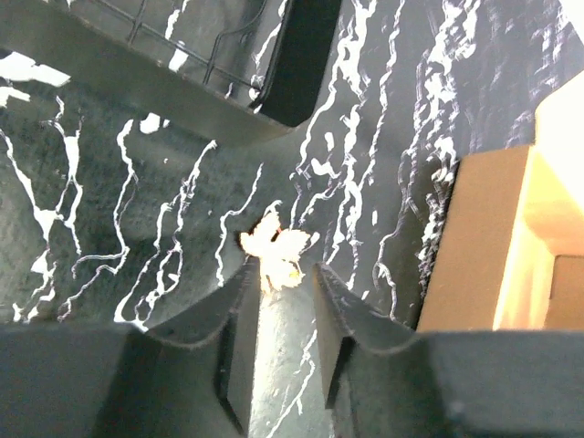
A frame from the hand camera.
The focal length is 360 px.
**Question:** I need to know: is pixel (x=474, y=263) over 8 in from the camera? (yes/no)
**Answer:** Yes

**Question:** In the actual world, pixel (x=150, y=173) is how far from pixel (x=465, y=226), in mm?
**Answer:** Roughly 255 mm

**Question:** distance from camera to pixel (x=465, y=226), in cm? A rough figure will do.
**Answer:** Roughly 30 cm

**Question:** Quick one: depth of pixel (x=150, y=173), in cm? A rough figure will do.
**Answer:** Roughly 18 cm

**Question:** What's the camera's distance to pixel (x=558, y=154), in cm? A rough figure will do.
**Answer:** Roughly 30 cm

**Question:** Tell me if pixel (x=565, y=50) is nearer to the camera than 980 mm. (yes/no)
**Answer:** Yes

